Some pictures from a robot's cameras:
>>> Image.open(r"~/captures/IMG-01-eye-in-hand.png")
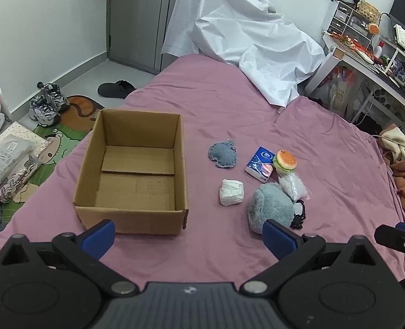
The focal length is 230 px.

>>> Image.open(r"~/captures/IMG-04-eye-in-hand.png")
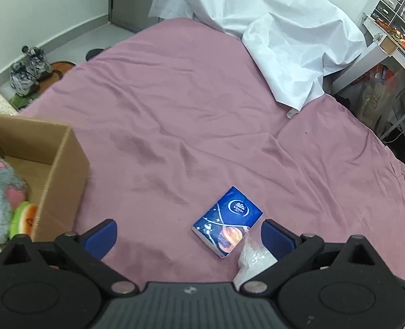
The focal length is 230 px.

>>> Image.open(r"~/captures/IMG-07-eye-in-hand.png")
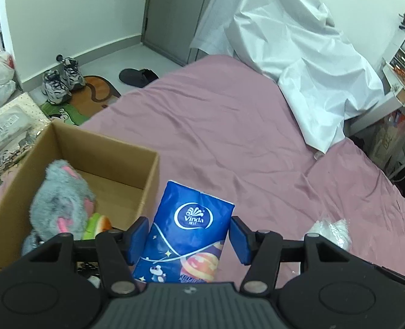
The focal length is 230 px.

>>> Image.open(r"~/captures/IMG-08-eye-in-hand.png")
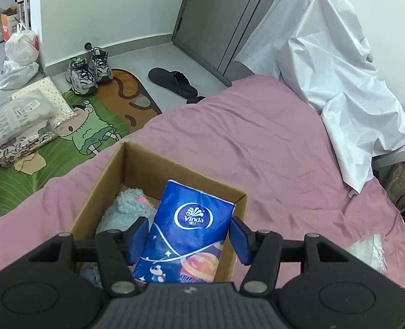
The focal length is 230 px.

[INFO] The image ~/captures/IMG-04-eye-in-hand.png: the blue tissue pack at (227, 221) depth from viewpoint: 25.0 cm
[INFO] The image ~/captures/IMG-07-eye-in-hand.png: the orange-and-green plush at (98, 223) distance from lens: 24.0 cm
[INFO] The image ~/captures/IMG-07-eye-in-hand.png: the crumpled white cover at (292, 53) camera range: 62.6 cm
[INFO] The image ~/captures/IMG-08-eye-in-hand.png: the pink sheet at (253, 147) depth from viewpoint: 42.9 cm
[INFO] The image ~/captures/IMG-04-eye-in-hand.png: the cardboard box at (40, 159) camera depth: 24.2 cm
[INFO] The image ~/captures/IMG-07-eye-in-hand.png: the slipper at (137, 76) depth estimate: 112.5 cm
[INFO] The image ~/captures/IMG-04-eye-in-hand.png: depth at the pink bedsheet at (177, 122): 33.3 cm
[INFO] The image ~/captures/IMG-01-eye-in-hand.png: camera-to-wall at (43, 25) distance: 87.2 cm
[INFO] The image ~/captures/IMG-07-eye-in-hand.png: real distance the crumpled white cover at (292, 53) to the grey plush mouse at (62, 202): 73.0 cm
